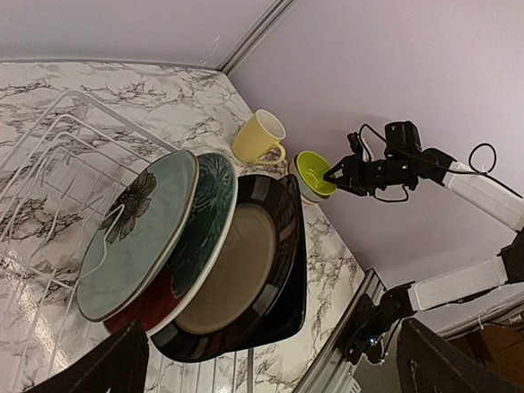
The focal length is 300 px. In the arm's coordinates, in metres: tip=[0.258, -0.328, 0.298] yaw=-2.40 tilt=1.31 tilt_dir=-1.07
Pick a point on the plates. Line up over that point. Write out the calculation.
Plates: pixel (236, 276)
Spot straight below the gripper: (98, 378)
Error right in the image ≈ 0.079 m
Error up in the image ≈ 0.110 m
Image right, in the arm's axes = (cos(yaw), sin(yaw)) = (cos(-2.40), sin(-2.40)) = (-0.737, -0.675)
Image up, in the arm's axes = (-sin(yaw), cos(yaw)) = (0.675, -0.737)
Move = error right × image right + error up × image up = 0.079 × (-0.737, -0.675) + 0.110 × (0.675, -0.737) = (0.016, -0.134) m
New position = tip + move = (0.258, -0.328) + (0.016, -0.134) = (0.274, -0.462) m
Distance to move = √(0.016² + (-0.134)²) = 0.135 m
Lined up before the move (within 0.02 m)? 0.135 ≥ 0.02, so no
